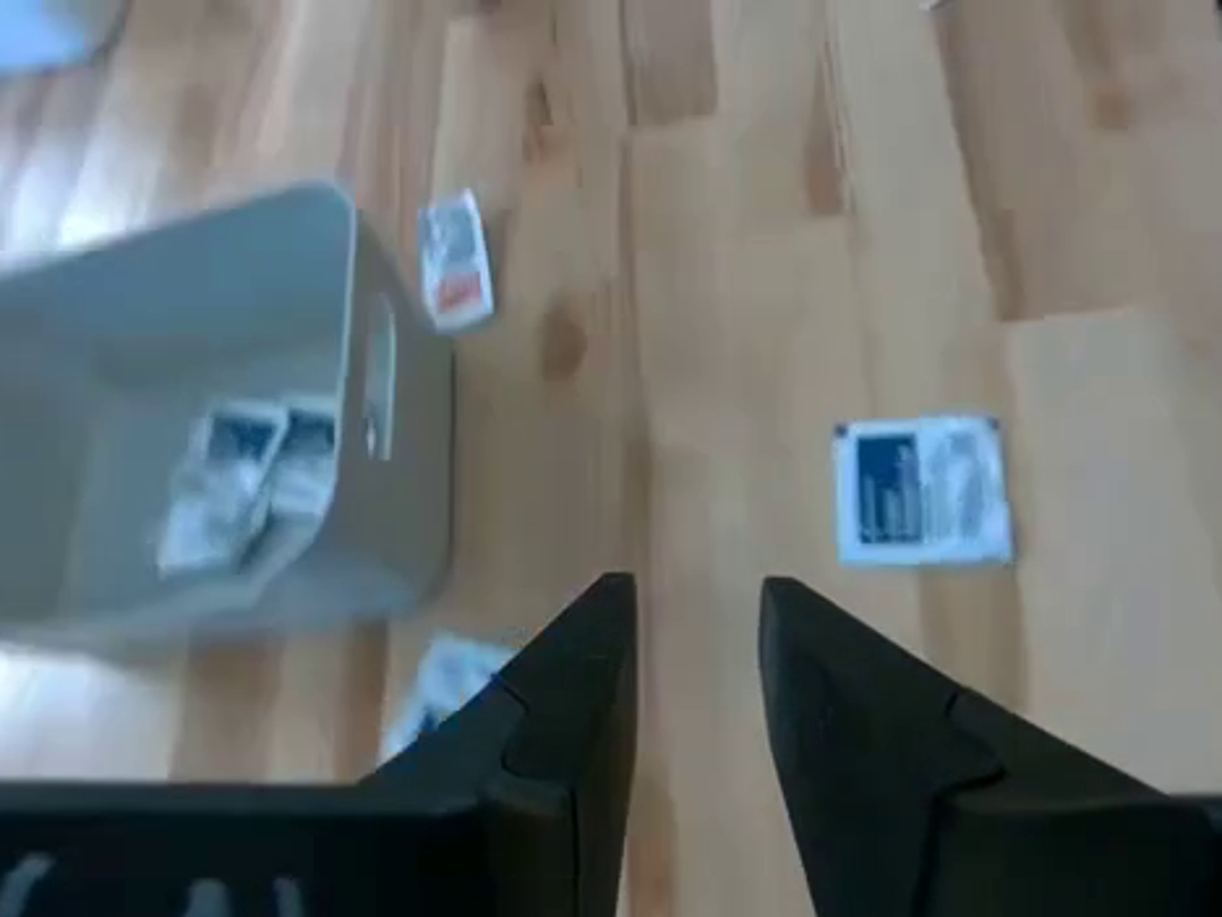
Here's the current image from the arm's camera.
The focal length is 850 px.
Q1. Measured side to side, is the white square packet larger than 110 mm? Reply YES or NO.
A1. NO.

